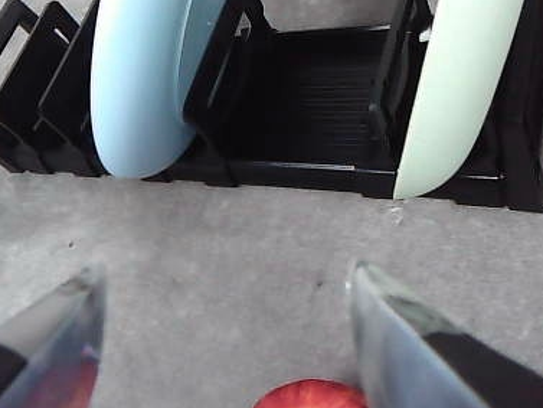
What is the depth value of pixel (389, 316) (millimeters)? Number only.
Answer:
111
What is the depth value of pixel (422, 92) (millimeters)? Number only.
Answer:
217
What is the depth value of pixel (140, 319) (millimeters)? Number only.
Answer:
396
